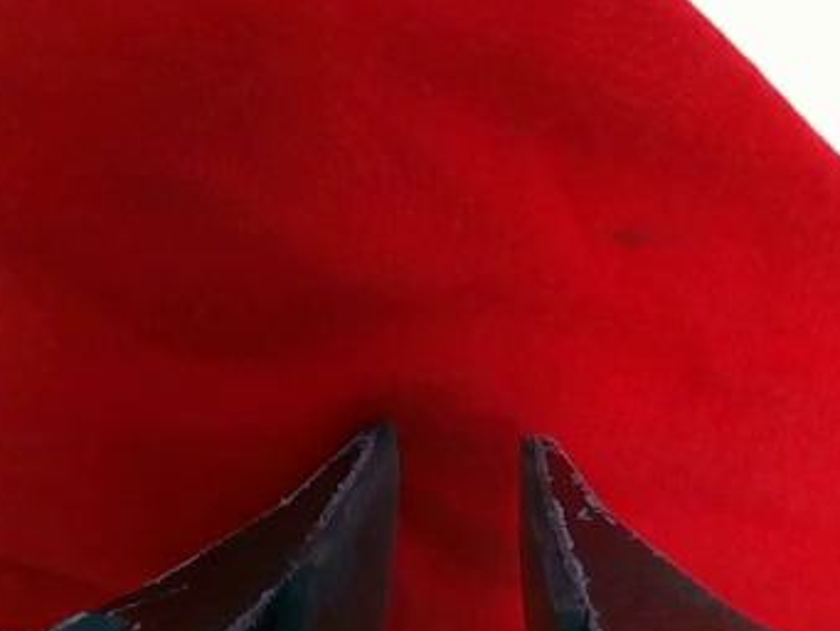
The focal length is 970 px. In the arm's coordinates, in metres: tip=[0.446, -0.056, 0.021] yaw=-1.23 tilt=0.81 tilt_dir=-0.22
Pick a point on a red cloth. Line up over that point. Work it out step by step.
Red cloth: pixel (195, 109)
Where the gripper would land: (430, 438)
Error right in the picture ≈ -0.035 m
Error up in the picture ≈ 0.051 m
Picture right, in the arm's axes = (cos(yaw), sin(yaw)) = (cos(-1.23), sin(-1.23)) = (0.334, -0.942)
Picture up, in the arm's axes = (-sin(yaw), cos(yaw)) = (0.942, 0.334)
Move = error right · picture right + error up · picture up = -0.035 · (0.334, -0.942) + 0.051 · (0.942, 0.334) = (0.036, 0.050) m
Target = tip + move = (0.446, -0.056) + (0.036, 0.050) = (0.482, -0.006) m
Distance to move = √(0.036² + 0.050²) = 0.062 m
Lined up before moving (within 0.02 m)? 0.062 ≥ 0.02, so no
